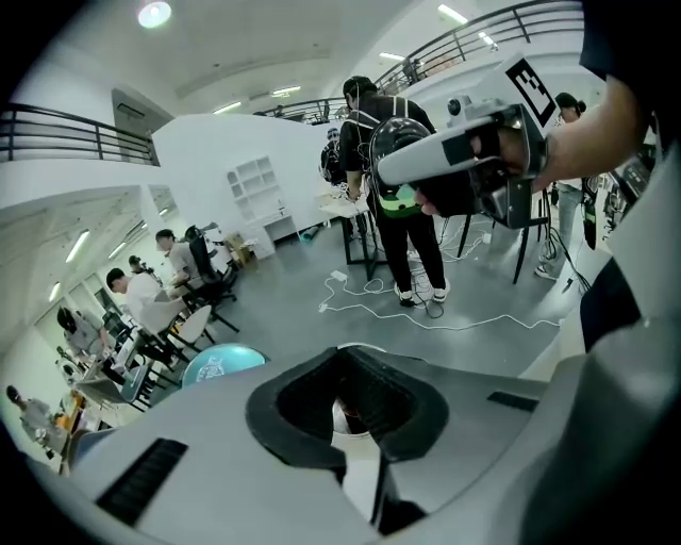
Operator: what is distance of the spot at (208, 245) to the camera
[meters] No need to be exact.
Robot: 2.4 m
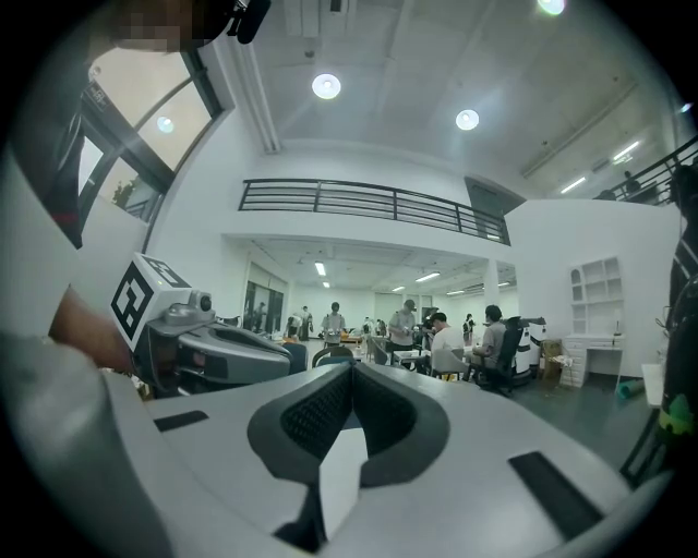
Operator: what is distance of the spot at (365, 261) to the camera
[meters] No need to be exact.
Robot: 4.5 m
